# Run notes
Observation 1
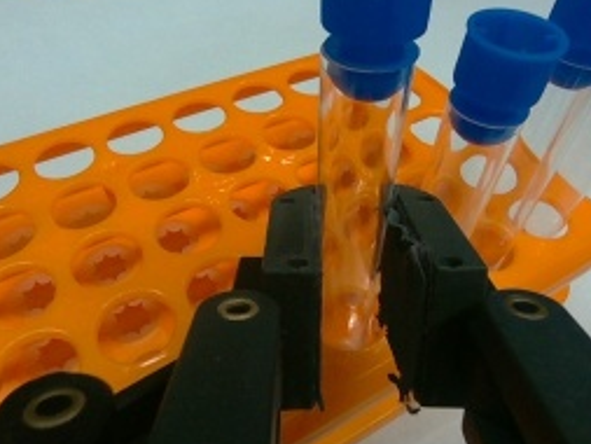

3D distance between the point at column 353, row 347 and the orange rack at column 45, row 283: 3 in
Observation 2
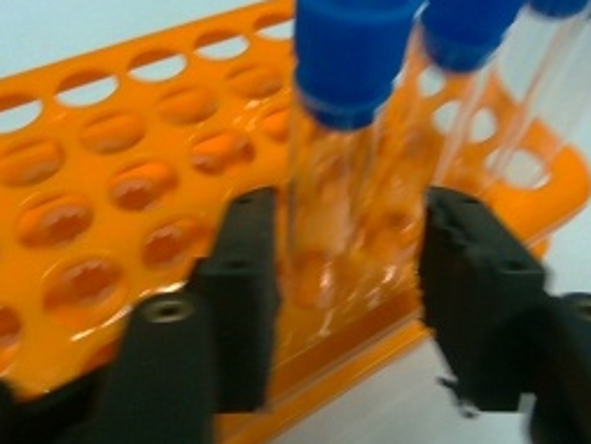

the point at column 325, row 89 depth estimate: 3 in
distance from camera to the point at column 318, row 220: 4 in
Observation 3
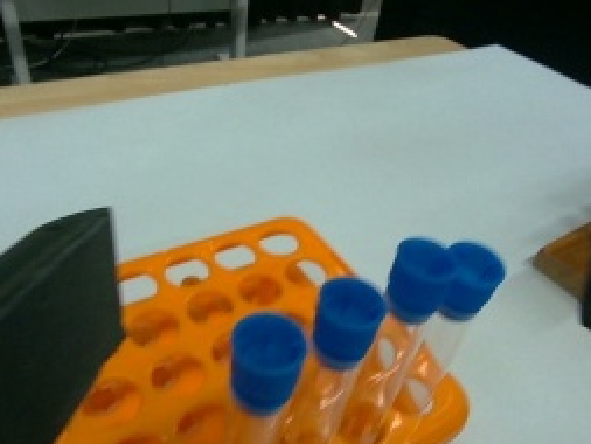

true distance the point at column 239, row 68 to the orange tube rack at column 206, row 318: 16 in
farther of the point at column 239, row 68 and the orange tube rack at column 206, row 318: the point at column 239, row 68
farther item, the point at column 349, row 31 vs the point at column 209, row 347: the point at column 349, row 31
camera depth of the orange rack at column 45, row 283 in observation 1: 5 in
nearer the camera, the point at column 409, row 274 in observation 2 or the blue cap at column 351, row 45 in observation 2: the blue cap at column 351, row 45 in observation 2
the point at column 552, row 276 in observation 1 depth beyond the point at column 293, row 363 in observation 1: 2 in
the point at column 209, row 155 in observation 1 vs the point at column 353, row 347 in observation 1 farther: the point at column 209, row 155 in observation 1
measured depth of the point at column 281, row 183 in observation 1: 6 in
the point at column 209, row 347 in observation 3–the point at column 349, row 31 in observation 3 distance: 101 in
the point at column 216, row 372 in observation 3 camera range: 7 in
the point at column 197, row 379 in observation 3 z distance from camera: 7 in
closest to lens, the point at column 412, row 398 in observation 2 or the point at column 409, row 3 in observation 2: the point at column 409, row 3 in observation 2
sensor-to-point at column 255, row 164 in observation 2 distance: 5 in
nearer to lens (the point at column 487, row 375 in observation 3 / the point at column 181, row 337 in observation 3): the point at column 181, row 337 in observation 3
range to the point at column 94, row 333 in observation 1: 5 in
